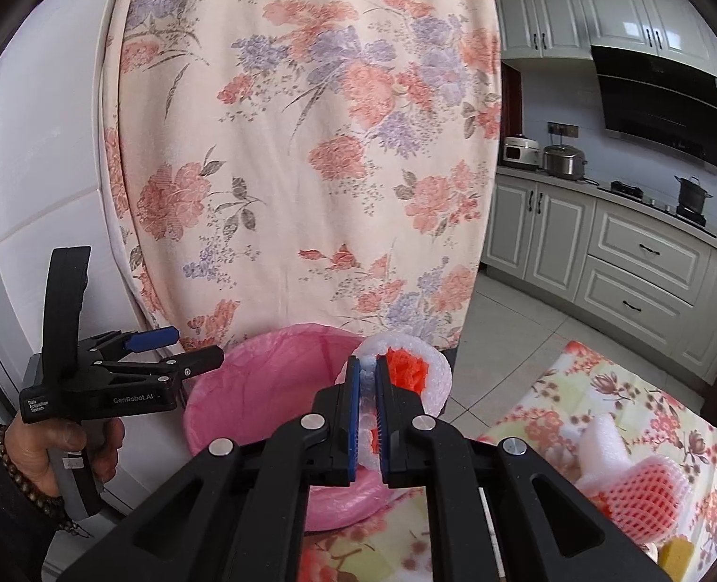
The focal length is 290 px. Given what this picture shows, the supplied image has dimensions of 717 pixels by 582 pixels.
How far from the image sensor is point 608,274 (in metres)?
1.136

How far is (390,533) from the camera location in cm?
19.9

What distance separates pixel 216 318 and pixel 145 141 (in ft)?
0.821

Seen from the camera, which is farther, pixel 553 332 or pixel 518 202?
pixel 518 202

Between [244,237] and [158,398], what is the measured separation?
27.4cm

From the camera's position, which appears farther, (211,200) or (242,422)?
(242,422)

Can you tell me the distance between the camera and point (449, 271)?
609 mm

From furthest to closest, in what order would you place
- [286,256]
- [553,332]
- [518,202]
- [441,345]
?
[518,202]
[553,332]
[441,345]
[286,256]

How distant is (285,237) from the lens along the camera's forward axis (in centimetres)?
40.2

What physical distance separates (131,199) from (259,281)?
0.221 meters

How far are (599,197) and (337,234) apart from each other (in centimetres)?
147.5

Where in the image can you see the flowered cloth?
[647,394]

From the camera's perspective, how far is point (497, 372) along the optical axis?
1154mm

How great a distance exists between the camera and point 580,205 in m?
1.187

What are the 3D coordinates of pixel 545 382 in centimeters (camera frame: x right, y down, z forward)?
(26.4, 12.9, 33.6)

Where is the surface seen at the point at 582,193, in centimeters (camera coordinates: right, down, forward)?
(119.5, -52.9, 115.2)

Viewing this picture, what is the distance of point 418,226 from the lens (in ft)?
1.698

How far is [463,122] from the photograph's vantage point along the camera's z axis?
472 mm
